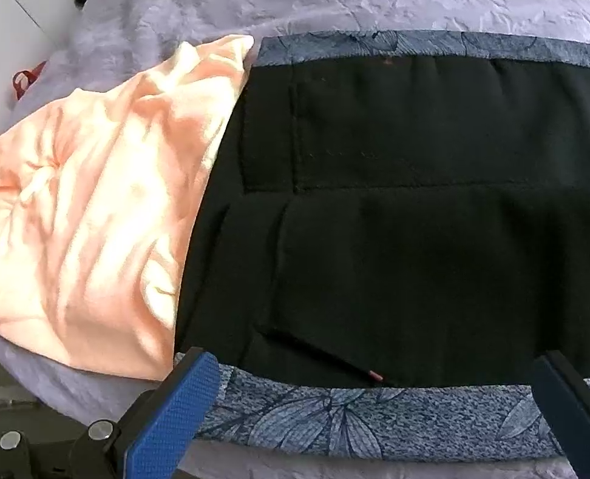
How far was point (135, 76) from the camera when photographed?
0.473 meters

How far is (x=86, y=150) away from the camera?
44.0 centimetres

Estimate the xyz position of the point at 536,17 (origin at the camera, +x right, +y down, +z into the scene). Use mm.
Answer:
(270, -270, 325)

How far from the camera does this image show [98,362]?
0.346m

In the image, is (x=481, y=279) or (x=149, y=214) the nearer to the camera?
(x=481, y=279)

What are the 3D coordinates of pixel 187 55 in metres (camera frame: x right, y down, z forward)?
(-0.150, -0.234, 0.440)

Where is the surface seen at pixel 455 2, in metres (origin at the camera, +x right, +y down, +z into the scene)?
(0.176, -0.288, 0.361)

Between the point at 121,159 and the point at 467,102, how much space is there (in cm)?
37.7

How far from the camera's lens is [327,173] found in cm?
31.6

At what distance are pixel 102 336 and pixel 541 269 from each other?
1.290 feet

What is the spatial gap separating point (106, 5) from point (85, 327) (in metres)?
0.682

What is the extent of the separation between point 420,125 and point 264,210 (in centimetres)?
15.4

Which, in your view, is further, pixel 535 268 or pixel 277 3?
pixel 277 3

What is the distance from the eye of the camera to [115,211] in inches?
15.16

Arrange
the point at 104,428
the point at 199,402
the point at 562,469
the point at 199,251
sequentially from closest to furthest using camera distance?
the point at 104,428, the point at 199,402, the point at 562,469, the point at 199,251

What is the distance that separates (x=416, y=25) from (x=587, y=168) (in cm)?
24.3

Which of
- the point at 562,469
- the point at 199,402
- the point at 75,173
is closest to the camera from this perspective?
the point at 199,402

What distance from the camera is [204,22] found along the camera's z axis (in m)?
0.482

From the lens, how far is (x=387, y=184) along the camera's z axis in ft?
0.979

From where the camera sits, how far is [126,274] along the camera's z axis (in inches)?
13.74

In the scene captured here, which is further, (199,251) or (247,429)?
(199,251)

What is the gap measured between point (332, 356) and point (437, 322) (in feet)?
0.250

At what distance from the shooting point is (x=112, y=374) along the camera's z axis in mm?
340
